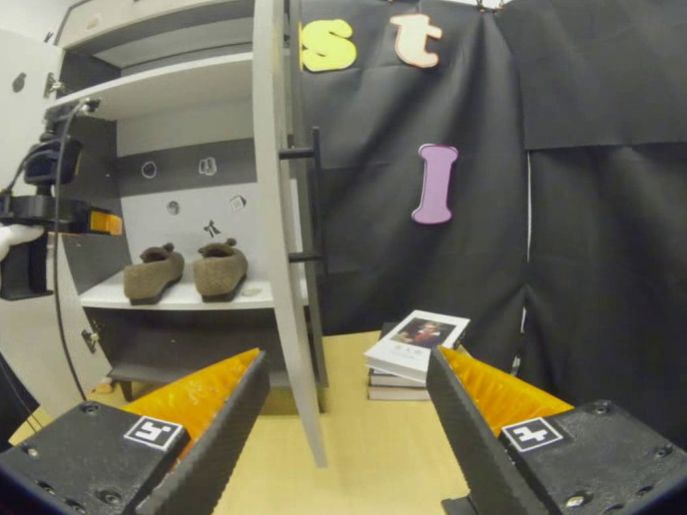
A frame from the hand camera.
camera to the shoes located at (220, 274) distance pls
Report lengths in centimeters. -> Approximately 49.5 centimeters.
What's the depth of the spot at pixel (324, 130) in this frame? Report lengths in centimeters. -> Approximately 95.9 centimeters.
how far away is the spot at pixel (407, 229) from the camera in this shot
Report lengths in centimeters. -> Approximately 105.8 centimeters.
